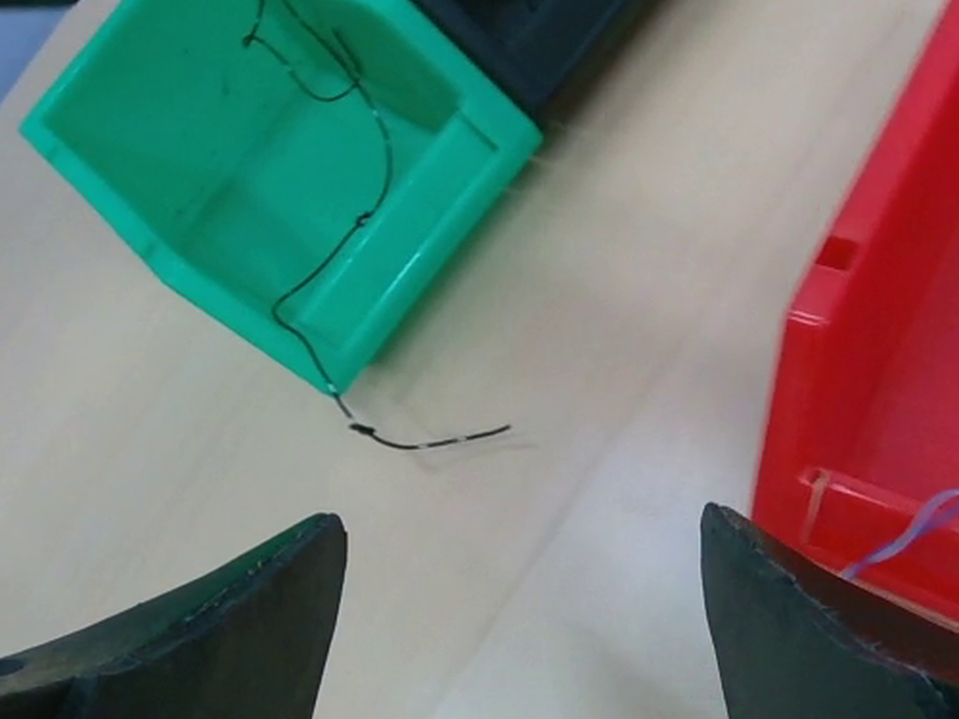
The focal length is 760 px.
Operator: Suppose the planner flips the frame vertically. Which side, right or left, holds the green bin located at [188, 132]?
Robot: left
Operator: Pushed sideways the long way to the frame's border, which border does the green bin located at [188, 132] hit, right or left?
Robot: right
